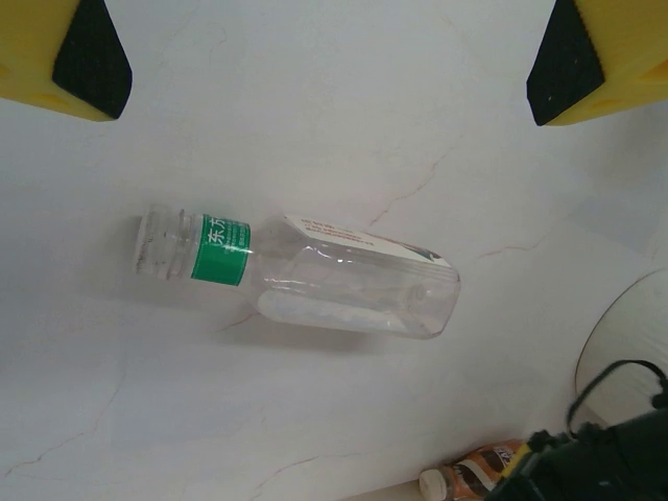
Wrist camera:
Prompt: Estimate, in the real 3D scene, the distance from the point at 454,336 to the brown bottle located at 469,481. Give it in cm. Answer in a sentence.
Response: It comes to 17.3 cm.

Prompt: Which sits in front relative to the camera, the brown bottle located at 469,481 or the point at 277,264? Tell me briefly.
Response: The point at 277,264, it seems.

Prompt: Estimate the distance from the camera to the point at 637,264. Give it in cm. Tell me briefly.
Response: 49.2 cm from the camera.

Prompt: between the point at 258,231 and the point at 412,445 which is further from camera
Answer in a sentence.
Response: That's the point at 412,445.

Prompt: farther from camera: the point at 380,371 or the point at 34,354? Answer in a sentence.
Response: The point at 380,371 lies farther out.

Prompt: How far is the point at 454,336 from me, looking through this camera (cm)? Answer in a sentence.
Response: It's about 40.2 cm away.

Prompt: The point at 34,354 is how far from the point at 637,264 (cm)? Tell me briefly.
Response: Looks like 60.3 cm.

